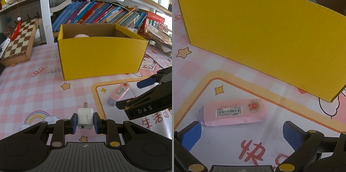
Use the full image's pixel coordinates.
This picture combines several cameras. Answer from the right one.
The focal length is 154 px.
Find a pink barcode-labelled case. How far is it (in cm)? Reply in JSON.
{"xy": [235, 113], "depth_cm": 15.9}
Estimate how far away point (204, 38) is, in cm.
21.5
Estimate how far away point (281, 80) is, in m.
0.205
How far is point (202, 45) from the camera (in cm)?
23.0
